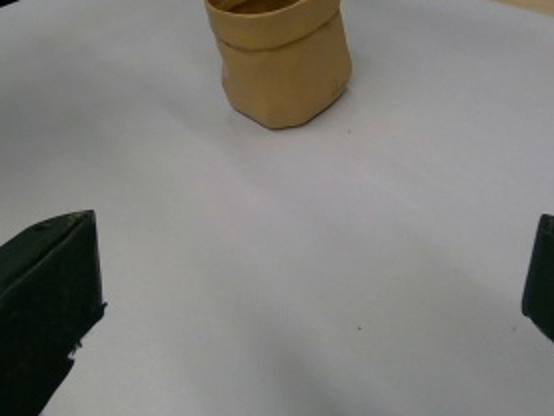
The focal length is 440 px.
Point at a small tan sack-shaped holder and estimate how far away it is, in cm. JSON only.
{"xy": [279, 31], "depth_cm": 22.7}
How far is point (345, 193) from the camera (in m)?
0.235
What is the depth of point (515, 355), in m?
0.168
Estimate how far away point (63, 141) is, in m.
0.305
